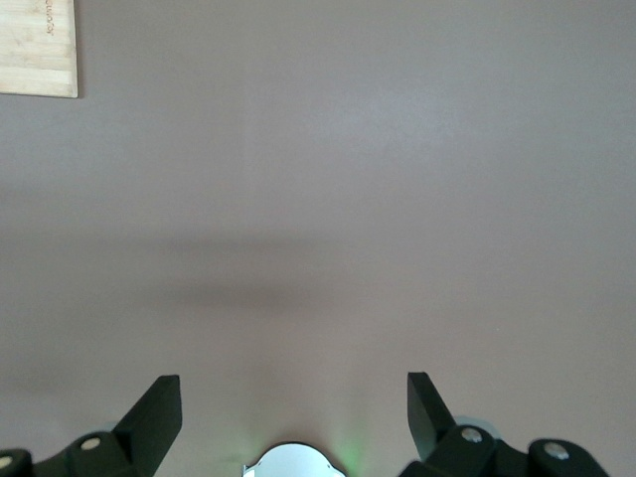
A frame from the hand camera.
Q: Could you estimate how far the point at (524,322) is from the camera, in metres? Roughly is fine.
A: 0.64 metres from the camera.
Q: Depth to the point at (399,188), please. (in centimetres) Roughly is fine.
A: Estimated at 60 centimetres.
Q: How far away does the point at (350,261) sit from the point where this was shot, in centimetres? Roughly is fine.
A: I'd say 63 centimetres.
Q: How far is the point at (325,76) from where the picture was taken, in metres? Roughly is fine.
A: The point at (325,76) sits about 0.58 metres away.
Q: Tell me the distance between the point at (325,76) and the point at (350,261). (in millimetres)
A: ~290 millimetres
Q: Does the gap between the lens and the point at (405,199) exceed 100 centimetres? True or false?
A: false
